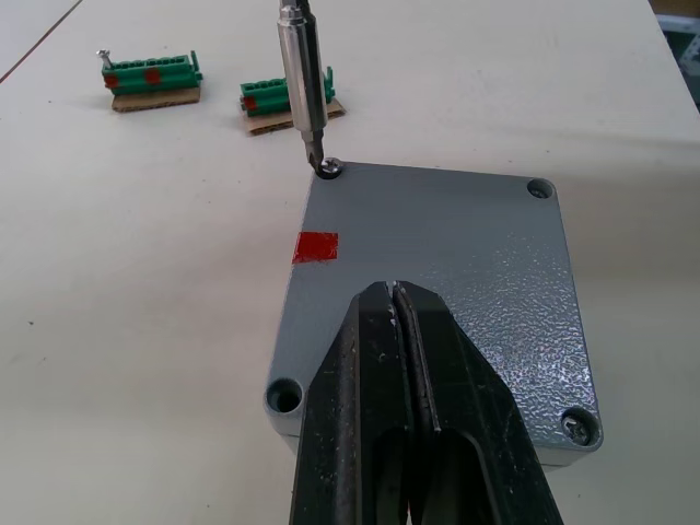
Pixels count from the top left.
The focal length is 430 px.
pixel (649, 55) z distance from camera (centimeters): 27.3
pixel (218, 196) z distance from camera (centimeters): 19.2
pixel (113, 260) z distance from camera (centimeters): 17.0
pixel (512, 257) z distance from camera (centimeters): 11.2
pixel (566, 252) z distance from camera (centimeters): 11.4
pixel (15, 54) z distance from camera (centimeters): 25.3
